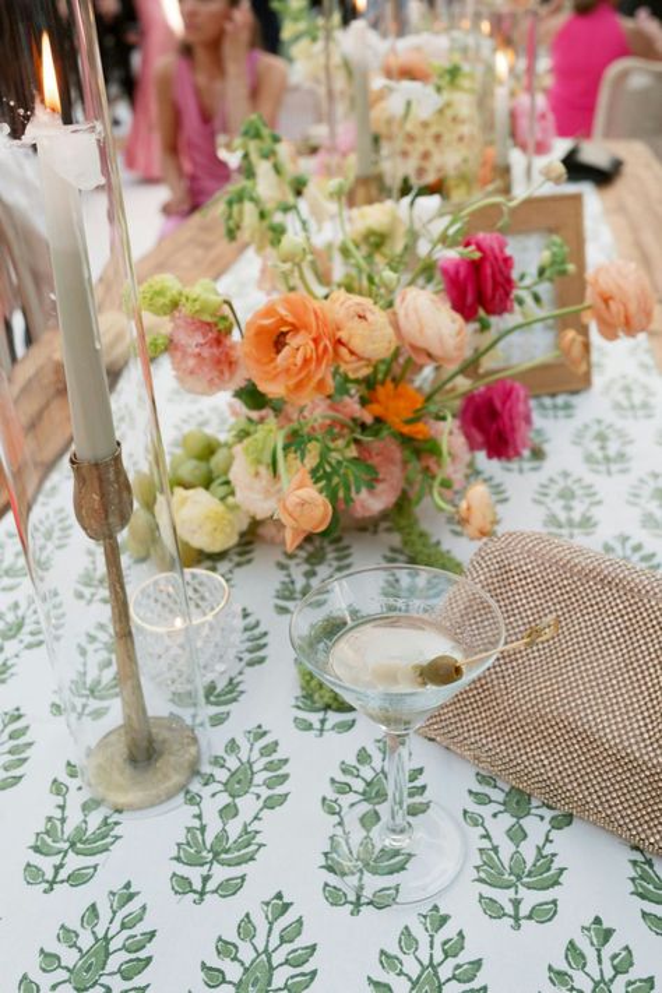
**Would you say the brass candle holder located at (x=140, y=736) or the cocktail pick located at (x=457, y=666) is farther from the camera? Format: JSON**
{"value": "brass candle holder"}

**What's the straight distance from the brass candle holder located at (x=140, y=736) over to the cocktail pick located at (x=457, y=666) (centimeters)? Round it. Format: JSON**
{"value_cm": 22}

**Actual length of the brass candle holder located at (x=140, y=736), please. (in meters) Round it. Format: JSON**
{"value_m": 0.20}

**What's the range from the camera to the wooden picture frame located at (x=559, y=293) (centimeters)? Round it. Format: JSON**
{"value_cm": 128}

